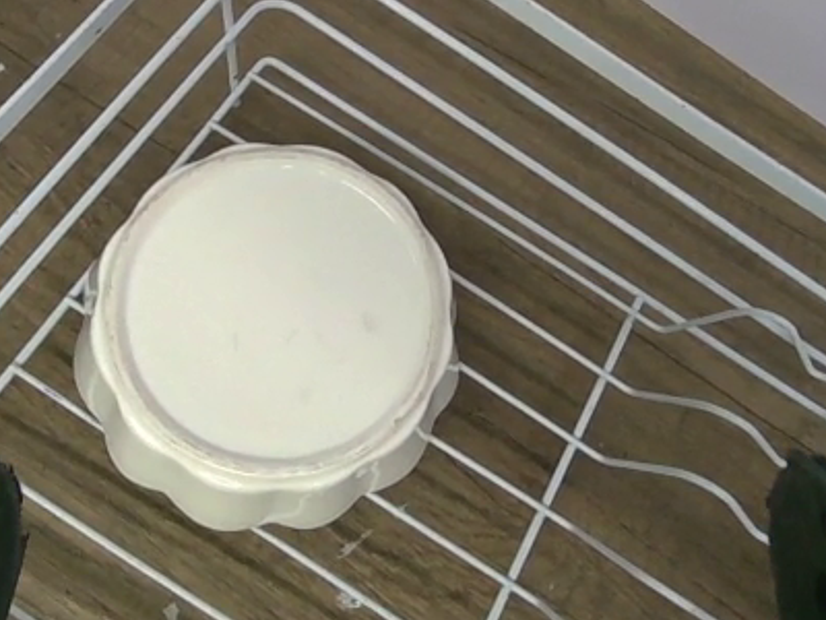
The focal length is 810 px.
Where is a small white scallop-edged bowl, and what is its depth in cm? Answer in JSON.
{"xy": [269, 364], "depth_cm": 25.9}
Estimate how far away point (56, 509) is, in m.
0.282
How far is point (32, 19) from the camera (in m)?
0.349
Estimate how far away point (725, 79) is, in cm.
42.9
